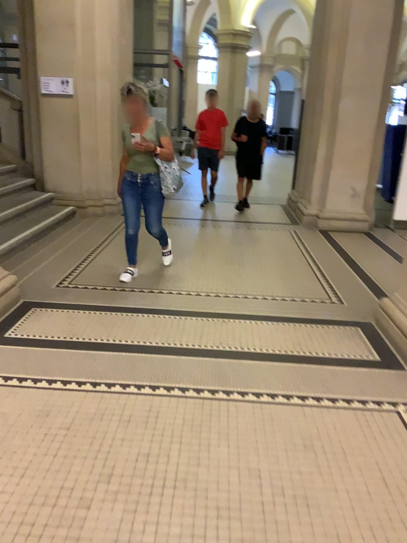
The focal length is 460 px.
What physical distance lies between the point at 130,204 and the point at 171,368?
195 cm

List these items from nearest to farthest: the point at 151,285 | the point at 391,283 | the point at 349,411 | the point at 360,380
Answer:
the point at 349,411 < the point at 360,380 < the point at 151,285 < the point at 391,283

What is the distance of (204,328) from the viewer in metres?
3.27

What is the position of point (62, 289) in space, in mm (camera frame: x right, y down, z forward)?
(-1168, 150, 3834)

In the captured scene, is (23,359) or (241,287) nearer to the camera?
(23,359)

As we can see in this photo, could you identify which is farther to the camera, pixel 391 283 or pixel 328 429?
pixel 391 283

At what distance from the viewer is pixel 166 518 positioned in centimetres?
169

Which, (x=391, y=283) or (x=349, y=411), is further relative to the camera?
(x=391, y=283)

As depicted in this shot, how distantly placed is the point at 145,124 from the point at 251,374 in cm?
239

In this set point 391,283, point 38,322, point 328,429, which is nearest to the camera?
point 328,429

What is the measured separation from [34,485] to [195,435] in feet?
2.32

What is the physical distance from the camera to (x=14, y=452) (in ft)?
6.47

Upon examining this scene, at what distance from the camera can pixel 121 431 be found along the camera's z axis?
7.04 feet

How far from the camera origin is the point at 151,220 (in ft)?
13.6

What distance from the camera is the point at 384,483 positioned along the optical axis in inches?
76.5

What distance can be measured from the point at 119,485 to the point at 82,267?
2.81 metres

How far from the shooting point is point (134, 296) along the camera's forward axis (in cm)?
379

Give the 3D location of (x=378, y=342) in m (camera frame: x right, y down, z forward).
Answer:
(1.19, 0.48, 3.16)

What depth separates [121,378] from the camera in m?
2.58

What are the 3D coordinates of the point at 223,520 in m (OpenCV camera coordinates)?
(0.07, 0.90, 1.69)

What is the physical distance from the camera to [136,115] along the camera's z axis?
3.98m

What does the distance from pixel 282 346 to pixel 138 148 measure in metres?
2.09

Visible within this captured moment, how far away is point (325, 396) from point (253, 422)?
0.49 meters
